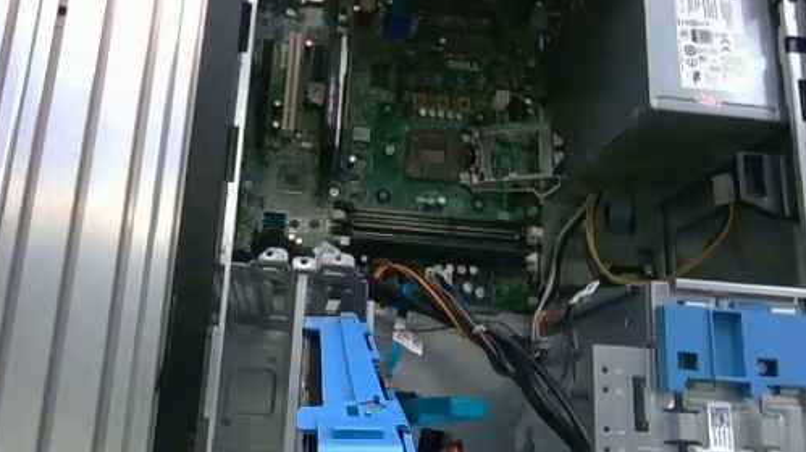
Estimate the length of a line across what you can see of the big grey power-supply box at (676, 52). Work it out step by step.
Physical size ≈ 16.2 cm
Edges: (549, 68), (773, 40)
Size in the image = √((773 - 549)² + (68 - 40)²) = 226 px
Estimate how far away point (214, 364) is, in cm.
31.5
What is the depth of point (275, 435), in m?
0.466
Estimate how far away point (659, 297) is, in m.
0.341
